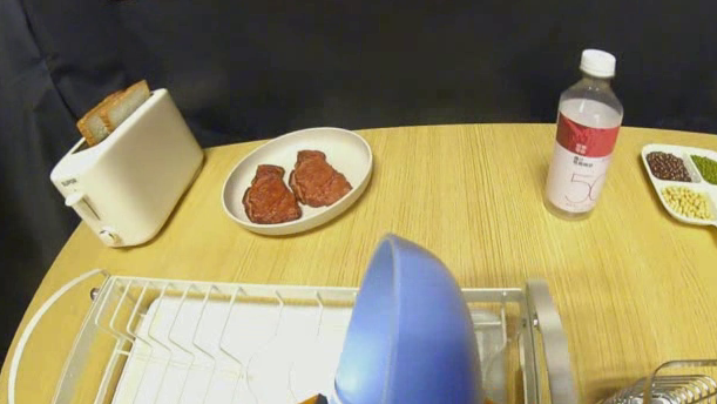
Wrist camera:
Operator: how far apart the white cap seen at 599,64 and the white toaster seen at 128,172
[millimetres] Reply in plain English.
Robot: distance from the white cap seen at 599,64 to the white toaster seen at 128,172 is roughly 502 millimeters
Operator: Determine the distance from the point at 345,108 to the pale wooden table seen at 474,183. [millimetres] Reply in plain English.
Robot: The actual distance between the point at 345,108 and the pale wooden table seen at 474,183 is close to 306 millimeters.
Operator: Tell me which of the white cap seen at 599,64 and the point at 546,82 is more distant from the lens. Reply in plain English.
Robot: As for the white cap seen at 599,64 and the point at 546,82, the farther away is the point at 546,82.
